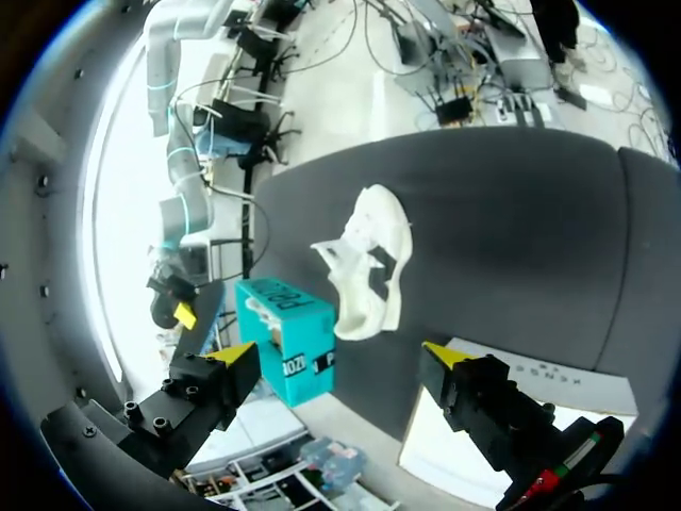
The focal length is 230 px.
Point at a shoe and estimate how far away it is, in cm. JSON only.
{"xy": [367, 260], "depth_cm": 37.3}
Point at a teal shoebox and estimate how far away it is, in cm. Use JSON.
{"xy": [289, 324], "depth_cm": 48.5}
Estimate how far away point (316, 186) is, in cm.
60.0
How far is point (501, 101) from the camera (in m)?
0.577
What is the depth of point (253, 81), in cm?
265.4
